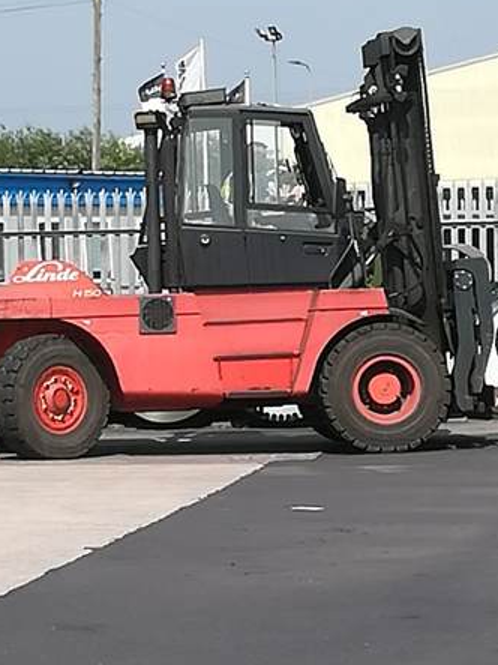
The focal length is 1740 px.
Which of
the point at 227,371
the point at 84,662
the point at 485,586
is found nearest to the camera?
the point at 84,662

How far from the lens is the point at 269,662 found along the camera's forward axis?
7513 mm

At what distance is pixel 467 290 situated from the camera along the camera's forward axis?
1576 centimetres

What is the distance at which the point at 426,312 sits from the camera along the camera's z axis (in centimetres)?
1587

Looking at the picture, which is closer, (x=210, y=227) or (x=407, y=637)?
(x=407, y=637)

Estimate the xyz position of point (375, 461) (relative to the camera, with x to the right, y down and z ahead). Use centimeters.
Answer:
(108, 110, 1488)

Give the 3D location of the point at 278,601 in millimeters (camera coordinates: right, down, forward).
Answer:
(148, 1353, 8804)

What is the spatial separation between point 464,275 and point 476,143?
51.6 metres

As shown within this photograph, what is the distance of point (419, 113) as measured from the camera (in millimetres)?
15593

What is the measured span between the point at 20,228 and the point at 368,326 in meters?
7.77

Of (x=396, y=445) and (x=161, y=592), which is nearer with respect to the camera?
(x=161, y=592)

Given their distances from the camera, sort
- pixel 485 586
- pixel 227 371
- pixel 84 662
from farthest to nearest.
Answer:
pixel 227 371 → pixel 485 586 → pixel 84 662

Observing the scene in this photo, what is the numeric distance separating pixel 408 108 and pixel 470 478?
12.3ft

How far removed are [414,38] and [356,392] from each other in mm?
3179

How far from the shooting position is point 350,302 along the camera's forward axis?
15.3 metres

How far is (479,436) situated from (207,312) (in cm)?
353

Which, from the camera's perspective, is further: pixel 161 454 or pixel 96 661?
pixel 161 454

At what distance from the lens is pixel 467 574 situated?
9.34 m

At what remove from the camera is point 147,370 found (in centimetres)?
1520

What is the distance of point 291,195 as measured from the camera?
15.4m

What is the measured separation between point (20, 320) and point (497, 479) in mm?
4583

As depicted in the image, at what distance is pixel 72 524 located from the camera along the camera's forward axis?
37.5 feet

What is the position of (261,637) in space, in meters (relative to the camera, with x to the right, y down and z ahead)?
(0.06, 1.40, 8.01)
